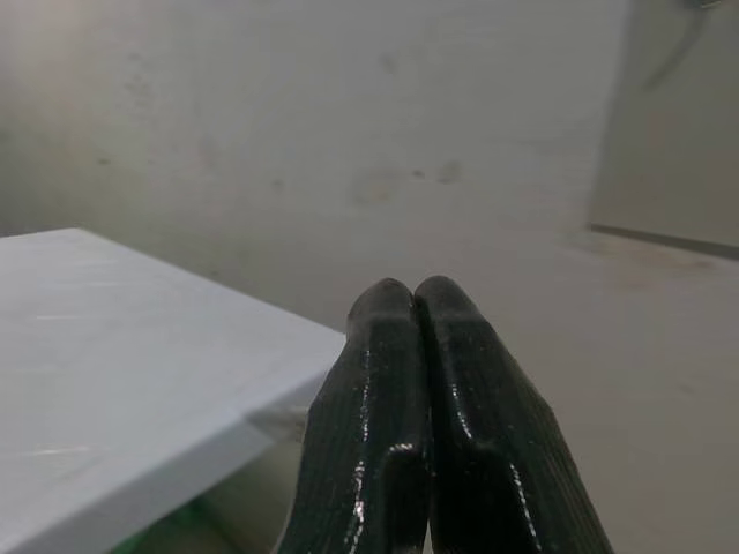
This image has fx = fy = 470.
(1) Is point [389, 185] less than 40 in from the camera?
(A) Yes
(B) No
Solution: A
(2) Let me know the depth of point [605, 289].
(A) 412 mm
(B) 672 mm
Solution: A
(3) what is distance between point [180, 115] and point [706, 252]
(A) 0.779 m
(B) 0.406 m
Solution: A
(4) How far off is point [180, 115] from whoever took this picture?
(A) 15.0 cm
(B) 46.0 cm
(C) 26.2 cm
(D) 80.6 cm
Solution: D
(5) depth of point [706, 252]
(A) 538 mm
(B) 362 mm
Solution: B
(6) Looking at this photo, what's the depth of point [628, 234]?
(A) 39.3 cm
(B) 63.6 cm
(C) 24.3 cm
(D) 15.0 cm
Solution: A
